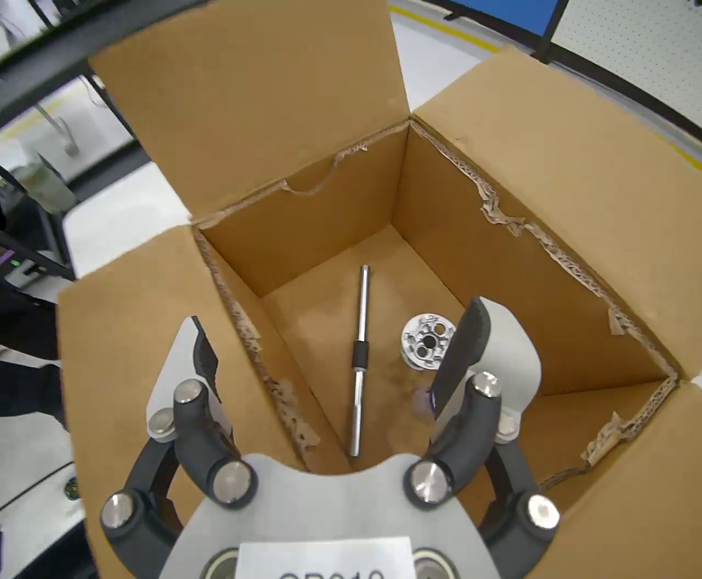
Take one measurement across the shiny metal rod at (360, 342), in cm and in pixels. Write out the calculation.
Physical size ≈ 22.1 cm
Edges: (353, 456), (365, 264)
Size in the image = √((365 - 353)² + (456 - 264)²) = 192 px
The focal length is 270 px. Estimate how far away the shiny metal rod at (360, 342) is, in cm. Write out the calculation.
Depth = focal length × physical size / size in the image = 270 × 22.1 / 192 = 31.1 cm
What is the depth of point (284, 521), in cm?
6.1
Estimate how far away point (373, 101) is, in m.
0.237
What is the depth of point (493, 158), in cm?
21.8
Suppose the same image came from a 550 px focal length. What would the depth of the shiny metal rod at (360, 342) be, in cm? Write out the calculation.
Depth = focal length × physical size / size in the image = 550 × 22.1 / 192 = 63.3 cm
